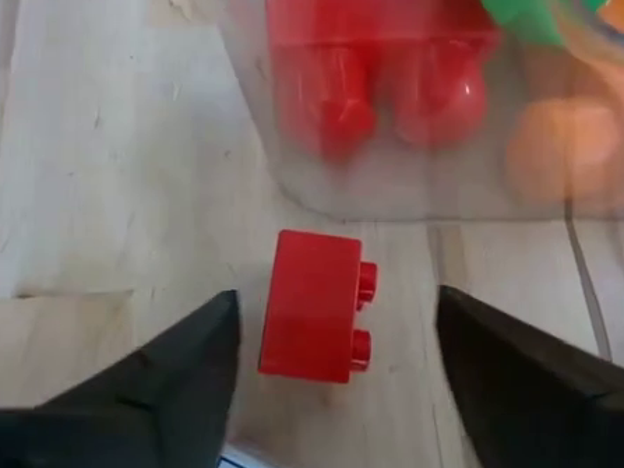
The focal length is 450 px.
range to the spot at <518, 421>: 7.3 centimeters.
straight-line distance the spot at <617, 309> to the spot at <518, 421>: 9.0 centimeters.
line length the spot at <423, 243> to the spot at <503, 187>: 2.9 centimeters.
distance the spot at <11, 238> to the spot at <27, 59>: 6.4 centimeters.
the spot at <503, 187> depth: 14.0 centimeters.
the spot at <617, 309> or the spot at <478, 443> nearer camera: The spot at <478, 443>.
the spot at <27, 59> z distance from camera: 15.3 centimeters.
